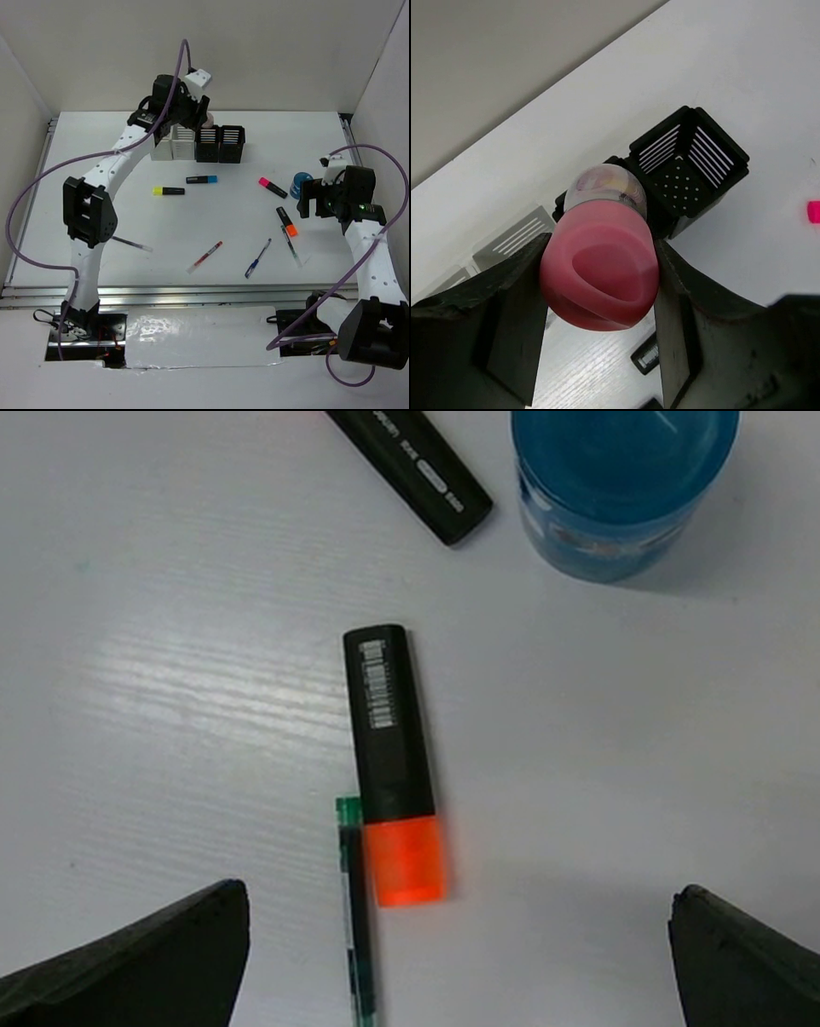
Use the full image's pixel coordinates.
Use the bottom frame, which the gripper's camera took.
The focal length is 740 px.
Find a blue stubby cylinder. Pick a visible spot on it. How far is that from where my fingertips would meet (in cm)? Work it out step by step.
Where the fingertips would meet: pixel (456, 901), depth ≈ 14.9 cm
Blue stubby cylinder: pixel (623, 445), depth ≈ 20.7 cm
Ahead = object depth - fingertip depth = 20.7 - 14.9 = 5.8 cm
Right of the fingertips ≈ 4.5 cm
Down from the fingertips ≈ -12.1 cm
Total distance = √(ahead² + right² + down²) = √(5.8² + 4.5² + (-12.1)²) = 14.2 cm
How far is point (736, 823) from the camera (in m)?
0.279
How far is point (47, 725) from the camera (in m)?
0.294
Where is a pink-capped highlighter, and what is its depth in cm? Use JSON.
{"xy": [395, 436], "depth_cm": 26.5}
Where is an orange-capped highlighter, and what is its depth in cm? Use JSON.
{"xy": [391, 765], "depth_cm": 27.2}
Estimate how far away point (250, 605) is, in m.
0.286
